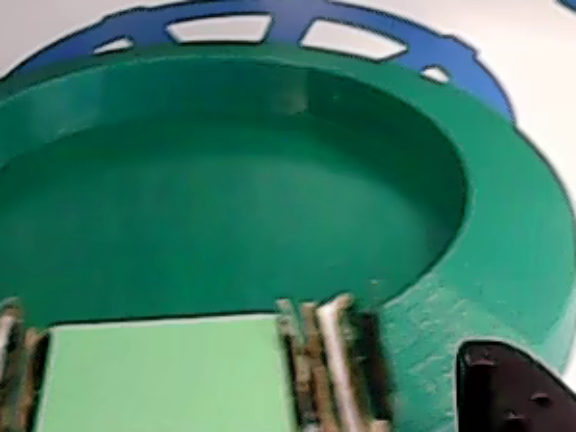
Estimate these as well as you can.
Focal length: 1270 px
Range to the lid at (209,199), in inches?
7.8 inches
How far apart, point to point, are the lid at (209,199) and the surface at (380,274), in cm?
3.3 centimetres
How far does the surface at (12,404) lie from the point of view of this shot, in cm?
10.3 centimetres
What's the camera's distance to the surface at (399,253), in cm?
18.5 centimetres
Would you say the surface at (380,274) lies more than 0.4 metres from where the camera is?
No
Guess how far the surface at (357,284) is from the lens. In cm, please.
18.0 centimetres
